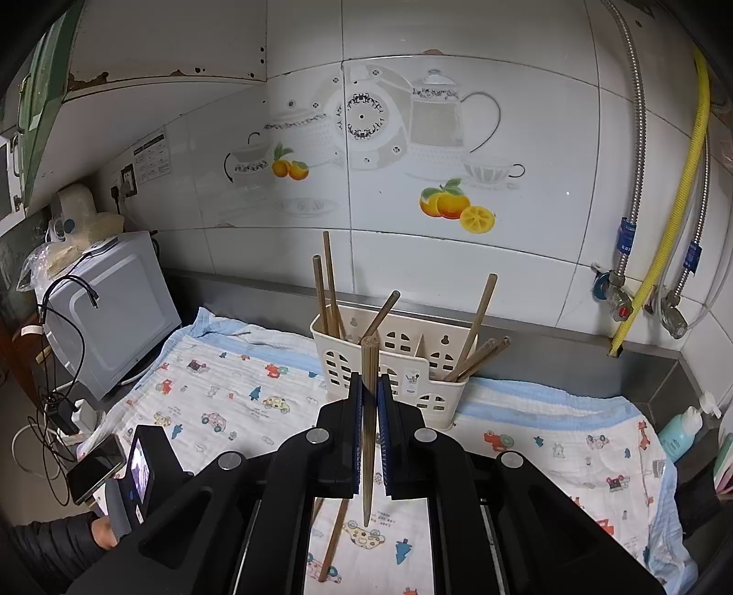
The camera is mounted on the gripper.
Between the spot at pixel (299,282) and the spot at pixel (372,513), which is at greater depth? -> the spot at pixel (299,282)
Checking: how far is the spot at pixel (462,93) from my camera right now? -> 24.4 cm
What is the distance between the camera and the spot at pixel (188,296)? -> 58.9 cm
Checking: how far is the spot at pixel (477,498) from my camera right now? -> 5.3 cm
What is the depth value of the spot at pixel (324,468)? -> 7.0 cm
